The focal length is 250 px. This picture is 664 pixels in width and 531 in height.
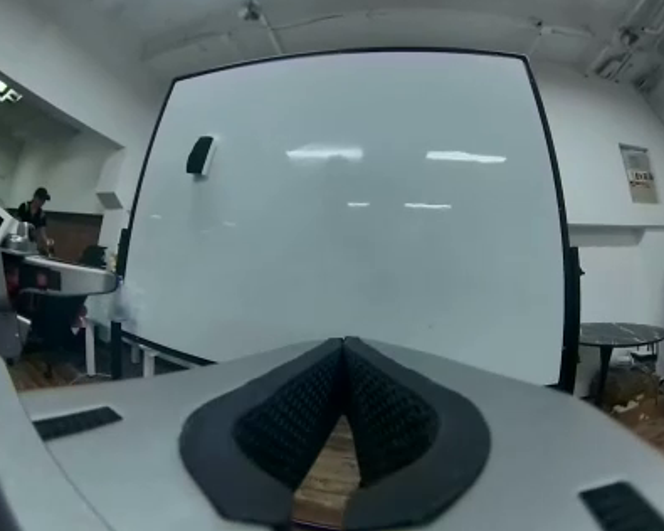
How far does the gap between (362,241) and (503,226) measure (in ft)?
1.083

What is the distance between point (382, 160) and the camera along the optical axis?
0.567m

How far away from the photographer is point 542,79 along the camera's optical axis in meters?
1.518

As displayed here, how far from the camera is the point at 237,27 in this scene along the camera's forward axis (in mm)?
1701

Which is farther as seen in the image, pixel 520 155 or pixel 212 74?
pixel 212 74

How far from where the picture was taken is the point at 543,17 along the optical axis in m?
1.084

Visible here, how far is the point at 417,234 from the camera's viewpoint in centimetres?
54.7

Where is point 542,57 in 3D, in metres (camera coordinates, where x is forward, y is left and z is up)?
(1.489, -2.087, 1.925)

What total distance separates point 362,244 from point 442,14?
90.63 inches

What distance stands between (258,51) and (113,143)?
1.925 m

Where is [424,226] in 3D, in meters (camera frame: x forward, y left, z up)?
(0.544, -0.208, 0.084)

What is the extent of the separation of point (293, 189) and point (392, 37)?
2.241 metres

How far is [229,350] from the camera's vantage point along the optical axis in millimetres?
624

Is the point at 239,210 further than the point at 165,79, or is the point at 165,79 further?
the point at 165,79

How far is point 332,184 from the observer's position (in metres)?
0.592

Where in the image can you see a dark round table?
[619, 335]

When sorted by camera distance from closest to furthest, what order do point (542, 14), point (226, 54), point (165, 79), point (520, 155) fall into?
point (520, 155) → point (542, 14) → point (226, 54) → point (165, 79)

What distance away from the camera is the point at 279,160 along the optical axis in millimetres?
617
